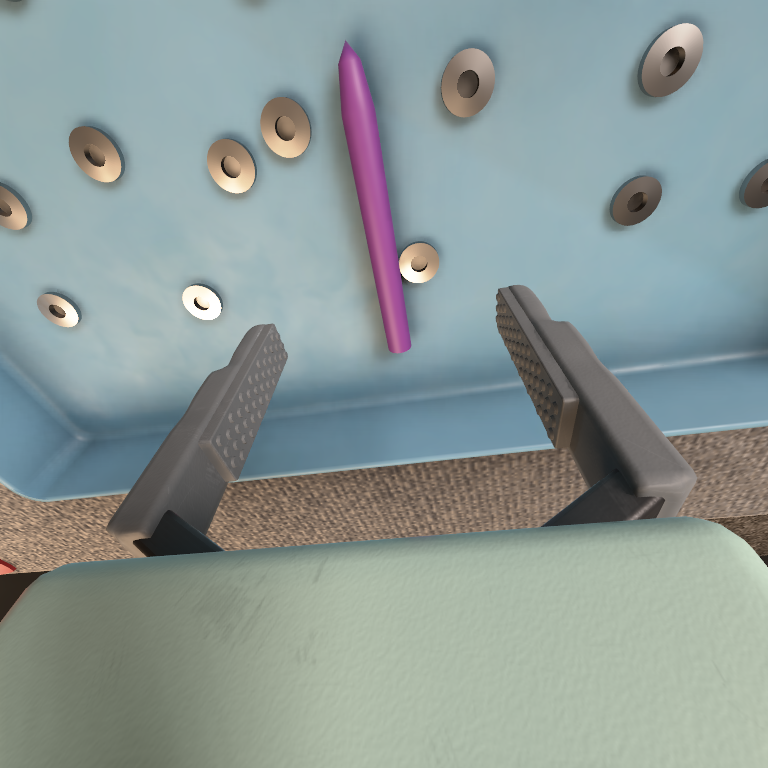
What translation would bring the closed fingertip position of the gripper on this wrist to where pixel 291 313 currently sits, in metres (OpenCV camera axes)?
(-0.063, -0.025, 0.106)

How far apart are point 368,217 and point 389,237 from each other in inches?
0.60

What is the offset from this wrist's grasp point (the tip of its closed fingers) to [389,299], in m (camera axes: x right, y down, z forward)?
(0.003, -0.029, 0.082)

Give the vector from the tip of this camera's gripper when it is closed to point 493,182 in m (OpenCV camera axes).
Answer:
(0.058, -0.085, 0.057)

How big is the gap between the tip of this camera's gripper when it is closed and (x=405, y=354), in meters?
0.126

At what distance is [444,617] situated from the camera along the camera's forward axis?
34 millimetres

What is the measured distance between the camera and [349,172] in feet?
0.616

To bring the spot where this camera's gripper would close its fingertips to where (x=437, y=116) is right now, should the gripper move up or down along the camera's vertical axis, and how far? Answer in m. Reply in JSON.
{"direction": "up", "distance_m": 0.108}

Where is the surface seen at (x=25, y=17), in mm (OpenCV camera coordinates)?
(-155, -158, 154)

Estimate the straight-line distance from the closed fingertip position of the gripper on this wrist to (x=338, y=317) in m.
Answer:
0.114

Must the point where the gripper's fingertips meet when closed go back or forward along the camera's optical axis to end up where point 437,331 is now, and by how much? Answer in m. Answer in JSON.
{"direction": "forward", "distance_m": 0.113}

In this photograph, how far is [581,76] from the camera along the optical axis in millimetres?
163

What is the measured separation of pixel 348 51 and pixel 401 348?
0.148m

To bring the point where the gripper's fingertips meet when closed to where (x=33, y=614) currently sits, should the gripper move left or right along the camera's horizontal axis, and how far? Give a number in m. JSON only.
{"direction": "left", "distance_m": 0.042}

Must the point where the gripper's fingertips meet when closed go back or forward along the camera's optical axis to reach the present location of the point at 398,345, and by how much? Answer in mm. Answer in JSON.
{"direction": "forward", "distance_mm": 102}

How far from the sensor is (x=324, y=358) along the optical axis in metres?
0.261

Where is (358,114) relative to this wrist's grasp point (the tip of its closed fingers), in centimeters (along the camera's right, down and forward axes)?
(-1.2, -9.9, 2.7)

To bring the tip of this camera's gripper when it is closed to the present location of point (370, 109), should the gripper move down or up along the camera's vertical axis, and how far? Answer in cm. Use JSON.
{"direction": "up", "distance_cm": 10.2}

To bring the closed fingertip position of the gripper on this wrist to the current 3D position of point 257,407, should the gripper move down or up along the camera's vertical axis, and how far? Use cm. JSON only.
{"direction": "down", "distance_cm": 2.9}
